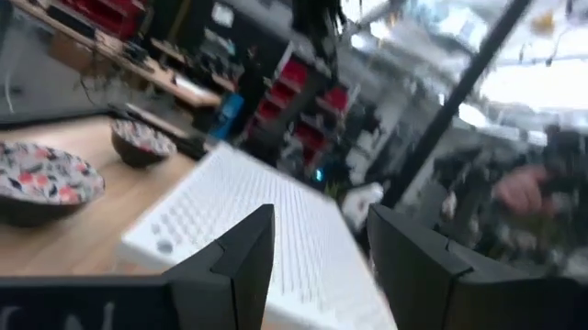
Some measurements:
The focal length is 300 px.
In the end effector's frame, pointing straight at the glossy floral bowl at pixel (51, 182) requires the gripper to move down.
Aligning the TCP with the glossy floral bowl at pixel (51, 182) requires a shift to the left.
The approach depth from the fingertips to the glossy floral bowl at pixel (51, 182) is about 22.3 cm.
